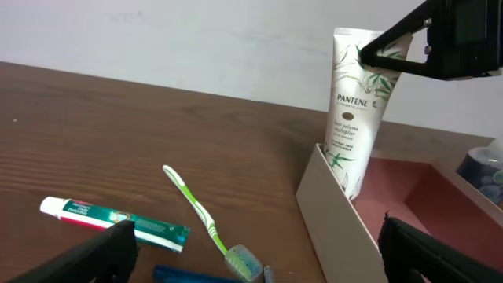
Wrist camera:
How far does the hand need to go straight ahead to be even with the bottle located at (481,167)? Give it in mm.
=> That'd be 250 mm.
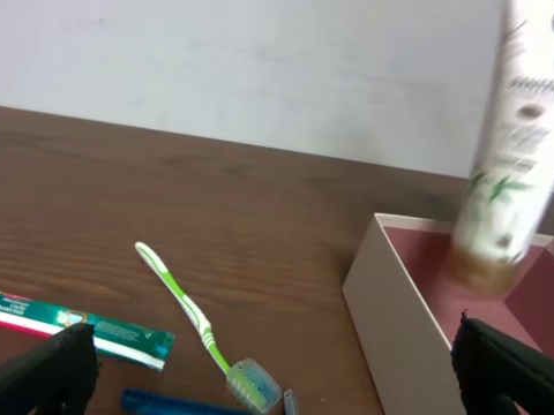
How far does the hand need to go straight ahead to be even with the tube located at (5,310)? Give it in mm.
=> That'd be 123 mm.
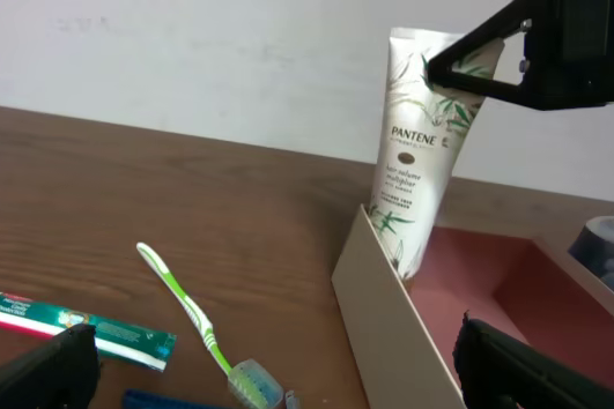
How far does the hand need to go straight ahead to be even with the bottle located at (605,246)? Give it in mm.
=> That'd be 250 mm.
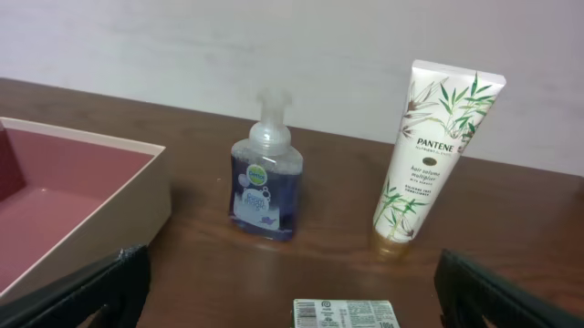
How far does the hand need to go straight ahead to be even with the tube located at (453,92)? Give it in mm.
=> That'd be 179 mm.
